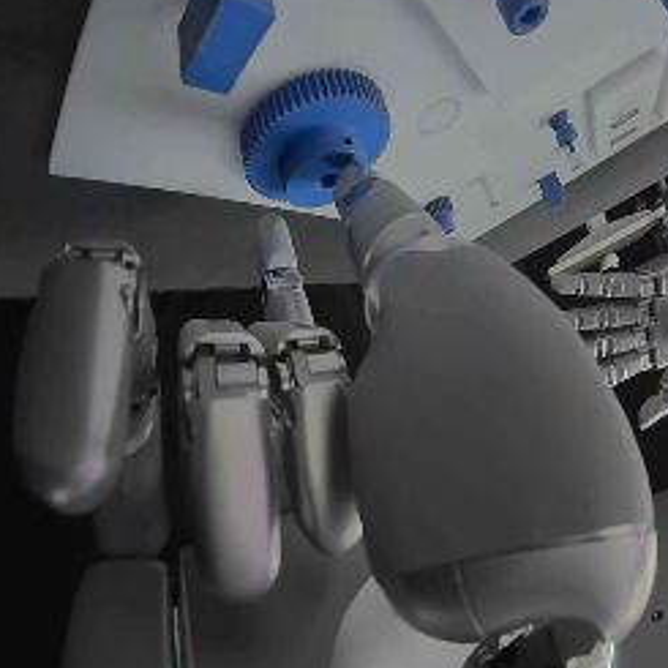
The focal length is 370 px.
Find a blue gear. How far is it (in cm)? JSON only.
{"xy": [314, 132], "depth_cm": 12.5}
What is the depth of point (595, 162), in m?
0.314
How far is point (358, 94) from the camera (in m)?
0.121
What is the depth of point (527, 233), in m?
0.515
